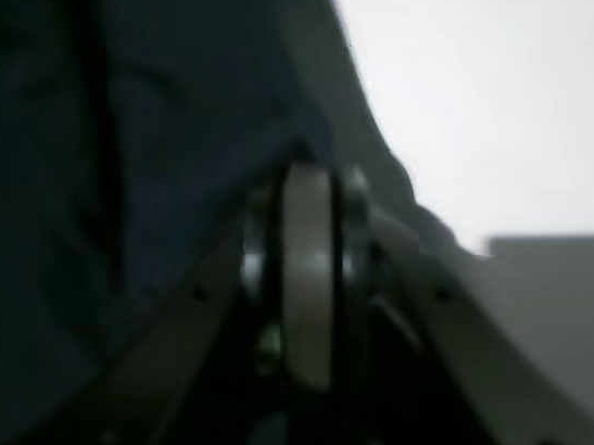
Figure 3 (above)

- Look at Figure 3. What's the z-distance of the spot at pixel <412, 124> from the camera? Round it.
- ~18 centimetres.
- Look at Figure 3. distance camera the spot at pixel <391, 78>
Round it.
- ~18 centimetres.
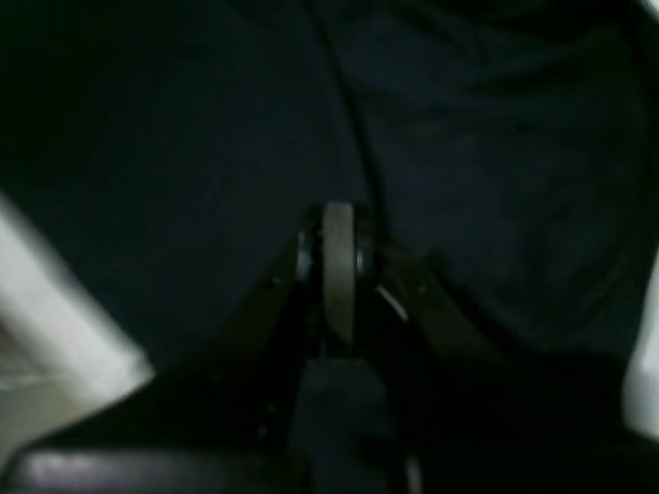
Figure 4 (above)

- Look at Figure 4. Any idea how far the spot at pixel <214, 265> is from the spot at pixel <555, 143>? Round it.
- ~24 centimetres.
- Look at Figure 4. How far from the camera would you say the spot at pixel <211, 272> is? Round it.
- ~28 centimetres.
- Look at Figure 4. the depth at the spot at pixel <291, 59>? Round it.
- ~27 centimetres.
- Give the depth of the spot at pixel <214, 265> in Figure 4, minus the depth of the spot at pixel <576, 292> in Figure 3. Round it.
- 10 centimetres.
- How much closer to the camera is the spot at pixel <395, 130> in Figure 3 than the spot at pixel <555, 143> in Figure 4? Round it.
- 4 centimetres.
